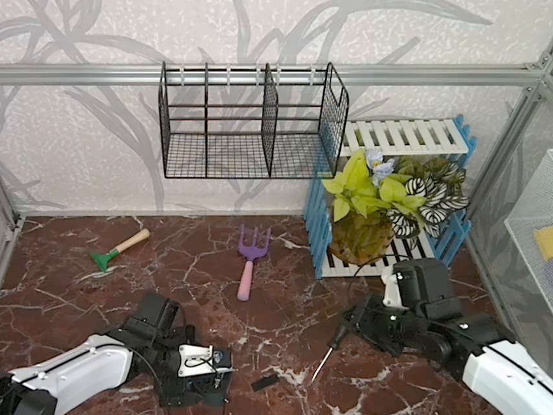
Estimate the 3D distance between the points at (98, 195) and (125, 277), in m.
0.25
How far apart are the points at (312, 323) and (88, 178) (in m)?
0.64
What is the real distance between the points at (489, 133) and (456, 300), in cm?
64.9
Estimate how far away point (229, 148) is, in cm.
110.0
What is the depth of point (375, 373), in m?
0.96
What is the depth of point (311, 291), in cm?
108.1
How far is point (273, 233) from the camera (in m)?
1.18
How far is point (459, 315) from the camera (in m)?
0.63
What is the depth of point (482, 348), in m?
0.55
